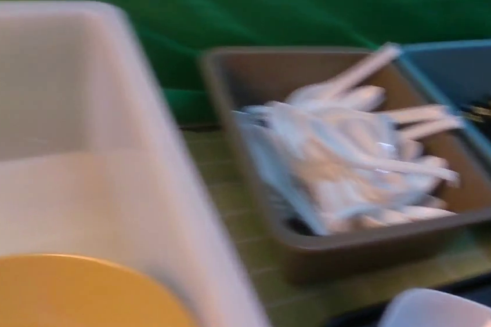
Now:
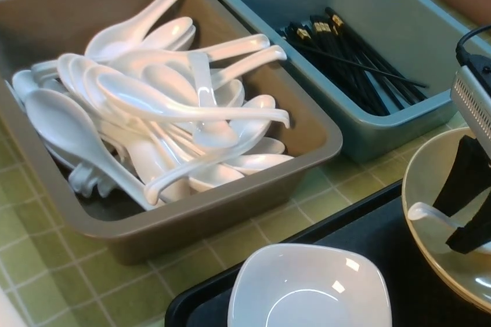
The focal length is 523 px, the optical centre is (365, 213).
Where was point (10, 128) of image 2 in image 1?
[233, 148]
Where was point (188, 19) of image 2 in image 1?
[381, 88]
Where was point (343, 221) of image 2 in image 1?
[488, 285]
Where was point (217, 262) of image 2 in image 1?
[368, 297]
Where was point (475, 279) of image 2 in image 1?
out of view
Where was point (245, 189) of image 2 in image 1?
[413, 231]
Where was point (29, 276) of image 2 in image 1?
hidden
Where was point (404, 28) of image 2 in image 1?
out of view
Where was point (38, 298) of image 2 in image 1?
hidden
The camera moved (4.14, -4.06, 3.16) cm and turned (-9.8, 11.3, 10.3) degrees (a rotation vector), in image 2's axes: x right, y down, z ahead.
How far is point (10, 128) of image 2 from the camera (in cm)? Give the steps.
Match in image 1: (233, 148)
Lens distortion: small
Without the rotation = (233, 148) rotated by (9.8, -11.3, -10.3) degrees = (90, 84)
Shift in x = 90 - 10 = 80 px
Pixels from centre = 90 - 365 = -275 px
Depth = (focal length × move right - pixels from centre × move ahead) / shift = (523 × 4.14 - (-275) × 3.16) / 80 = (2165.22 - (-869)) / 80 = 3034.22 / 80 = 37.9 cm
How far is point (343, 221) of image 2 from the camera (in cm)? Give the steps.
Match in image 1: (488, 285)
Lens distortion: small
Without the rotation = (488, 285) rotated by (9.8, -11.3, -10.3) degrees = (385, 181)
Shift in x = 385 - 343 = 42 px
Pixels from centre = 385 - 365 = 20 px
Depth = (focal length × move right - pixels from centre × move ahead) / shift = (523 × 4.14 - 20 × 3.16) / 42 = (2165.22 - 63.2) / 42 = 2102.02 / 42 = 50.0 cm
